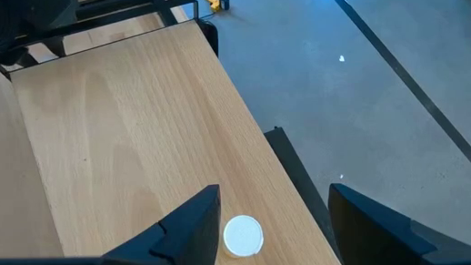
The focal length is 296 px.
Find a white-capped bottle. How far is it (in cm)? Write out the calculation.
Pixel: (244, 236)
Endpoints: (243, 215), (243, 257)
Size in pixels = 257 - 215 = 42 px
Real size ≈ 2.6 cm
Depth = focal length * real size / size in pixels = 296 * 2.6 / 42 = 18.3 cm
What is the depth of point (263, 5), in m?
1.81
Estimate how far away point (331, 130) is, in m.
1.49
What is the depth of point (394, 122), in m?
1.56
